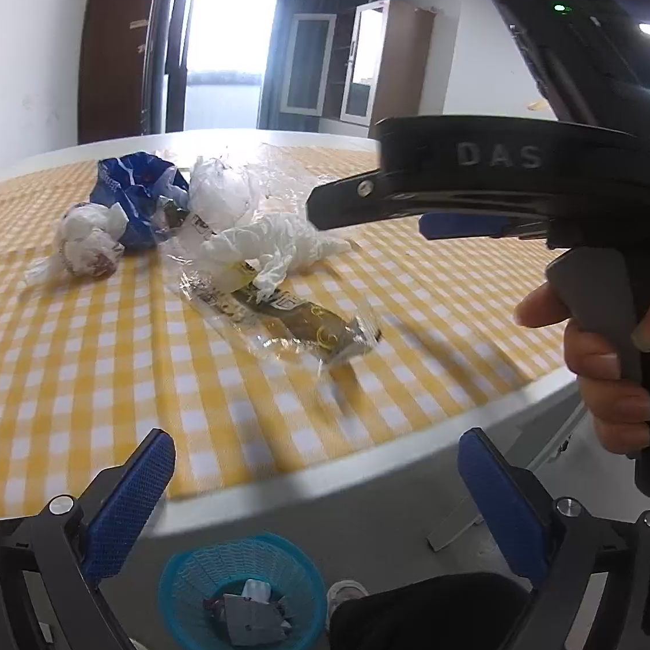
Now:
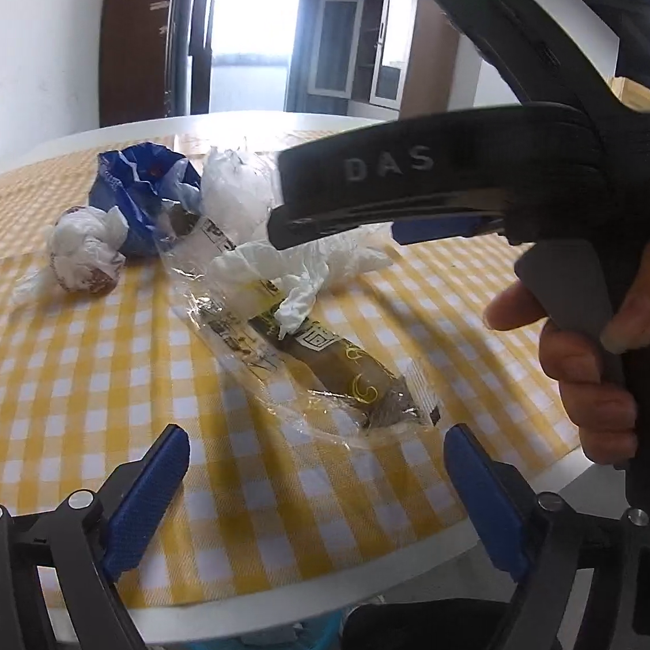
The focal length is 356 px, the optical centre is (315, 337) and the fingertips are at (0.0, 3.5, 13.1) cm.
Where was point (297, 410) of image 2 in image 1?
[272, 351]
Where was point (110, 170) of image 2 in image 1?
[110, 175]
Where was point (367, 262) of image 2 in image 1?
[329, 247]
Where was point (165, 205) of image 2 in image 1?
[161, 201]
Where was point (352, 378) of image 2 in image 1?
[317, 329]
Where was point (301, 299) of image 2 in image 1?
[274, 271]
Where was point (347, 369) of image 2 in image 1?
[312, 322]
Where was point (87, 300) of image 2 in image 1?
[91, 282]
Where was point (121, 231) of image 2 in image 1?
[122, 224]
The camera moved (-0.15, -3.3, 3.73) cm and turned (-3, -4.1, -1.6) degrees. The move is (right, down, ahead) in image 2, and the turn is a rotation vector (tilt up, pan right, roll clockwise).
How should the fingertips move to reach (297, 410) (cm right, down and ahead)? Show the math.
Match in image 1: (272, 351)
Lens distortion: small
Without the rotation = (272, 351) rotated by (3, 4.1, 1.6) degrees = (298, 331)
Disparity in y = 331 - 410 = -79 px
Pixels from centre = 331 - 337 = -6 px
Depth = (focal length · move down - pixels from centre · move ahead) / disparity = (356 · (-3.3) - (-6) · 3.73) / (-79) = (-1174.8 - (-22.38)) / (-79) = -1152.42 / (-79) = 14.6 cm
Right of the camera = (x - centre x) · depth / focal length = (297 - 315) · 14.6 / 356 = -0.7 cm
Down from the camera = (y - centre y) · depth / focal length = (410 - 337) · 14.6 / 356 = 3.0 cm
From the fingertips = (right, down, depth) - fingertips = (-0.7, 3.0, 14.6) - (0.0, 3.5, 13.1) = (-0.7, -0.5, 1.5) cm
Would closing now pinch that exact spot? no
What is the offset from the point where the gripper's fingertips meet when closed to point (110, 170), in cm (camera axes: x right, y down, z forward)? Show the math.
Match in image 1: (110, 175)
Lens distortion: too large to triangulate
Estimated depth ≈ 21.7 cm
Right of the camera ≈ -15.6 cm
Down from the camera ≈ -12.7 cm
From the fingertips = (right, down, depth) - fingertips = (-15.6, -12.7, 21.7) - (0.0, 3.5, 13.1) = (-15.6, -16.2, 8.6) cm
Would closing now pinch that exact spot? no
